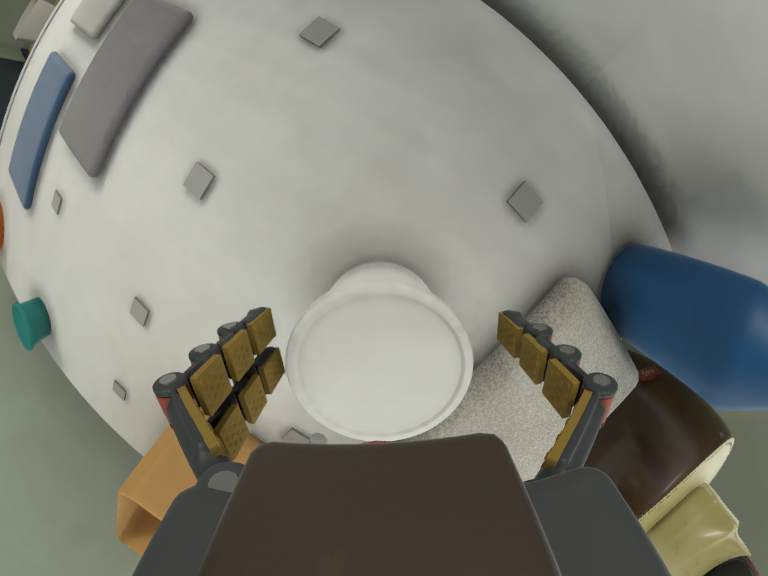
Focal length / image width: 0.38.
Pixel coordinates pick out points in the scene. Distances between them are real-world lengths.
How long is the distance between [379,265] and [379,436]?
116 millimetres

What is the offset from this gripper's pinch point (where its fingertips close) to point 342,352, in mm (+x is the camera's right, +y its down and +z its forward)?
(-24, 7, -17)

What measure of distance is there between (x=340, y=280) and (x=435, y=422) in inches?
4.42

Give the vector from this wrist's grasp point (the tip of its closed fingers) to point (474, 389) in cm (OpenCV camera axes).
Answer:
(7.4, 5.8, 6.0)

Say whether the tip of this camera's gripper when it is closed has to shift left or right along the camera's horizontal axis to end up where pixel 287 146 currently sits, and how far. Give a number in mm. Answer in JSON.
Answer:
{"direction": "left", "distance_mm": 77}

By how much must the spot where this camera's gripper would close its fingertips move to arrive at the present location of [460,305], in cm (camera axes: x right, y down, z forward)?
(6.2, -1.3, 7.0)

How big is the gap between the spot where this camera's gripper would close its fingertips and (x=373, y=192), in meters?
0.11

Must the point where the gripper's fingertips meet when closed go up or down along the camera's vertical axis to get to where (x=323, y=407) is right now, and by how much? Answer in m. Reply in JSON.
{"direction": "down", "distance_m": 0.044}

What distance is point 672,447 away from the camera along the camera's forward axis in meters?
0.19

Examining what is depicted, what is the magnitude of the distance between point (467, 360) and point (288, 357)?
0.317 feet

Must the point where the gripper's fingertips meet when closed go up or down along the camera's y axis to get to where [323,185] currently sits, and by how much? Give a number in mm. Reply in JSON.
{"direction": "up", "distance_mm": 105}

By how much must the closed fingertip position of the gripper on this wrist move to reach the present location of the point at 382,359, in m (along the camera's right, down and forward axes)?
(-0.003, 0.011, -0.016)

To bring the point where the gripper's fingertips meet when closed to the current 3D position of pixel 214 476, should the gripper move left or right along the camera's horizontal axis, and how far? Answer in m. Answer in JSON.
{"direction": "left", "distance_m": 0.038}

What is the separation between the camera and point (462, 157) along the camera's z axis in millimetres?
203

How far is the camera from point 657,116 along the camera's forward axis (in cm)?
14.4

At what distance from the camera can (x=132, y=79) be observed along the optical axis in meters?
0.15

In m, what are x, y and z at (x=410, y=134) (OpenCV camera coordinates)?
(0.020, -0.116, 0.198)

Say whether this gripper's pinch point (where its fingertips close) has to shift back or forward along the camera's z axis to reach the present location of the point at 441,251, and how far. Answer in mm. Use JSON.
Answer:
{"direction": "forward", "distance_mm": 57}

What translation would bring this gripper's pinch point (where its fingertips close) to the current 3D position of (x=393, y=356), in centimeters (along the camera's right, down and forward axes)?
(0.3, 0.9, -1.6)

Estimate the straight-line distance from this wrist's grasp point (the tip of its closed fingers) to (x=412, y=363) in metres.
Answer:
0.02
